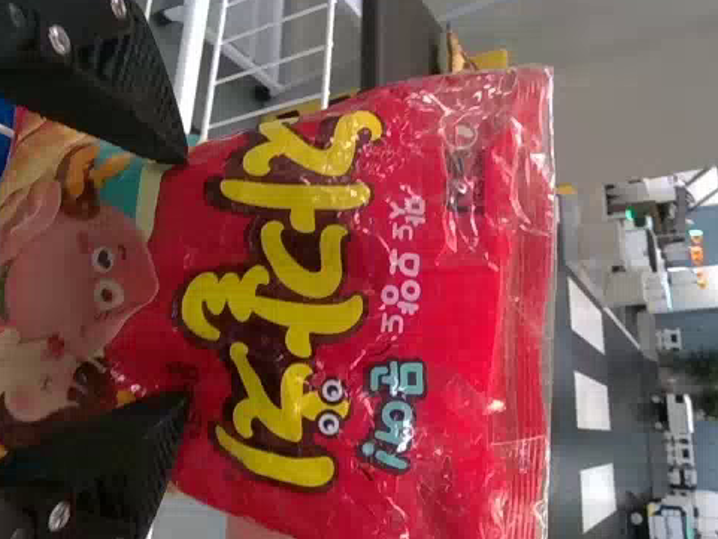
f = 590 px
Comparing how far the spot at pixel x=557, y=55 and the spot at pixel x=264, y=406 are from the camera, the nearer is the spot at pixel x=264, y=406.
Along the camera's viewing axis, the spot at pixel x=578, y=453 is 512.3 centimeters out.
Relative to the camera, the spot at pixel x=420, y=172 sits at a depth of 17.7 centimeters.
From the viewpoint, the spot at pixel x=312, y=520 is farther than the spot at pixel x=20, y=529 by approximately 4.7 centimeters.
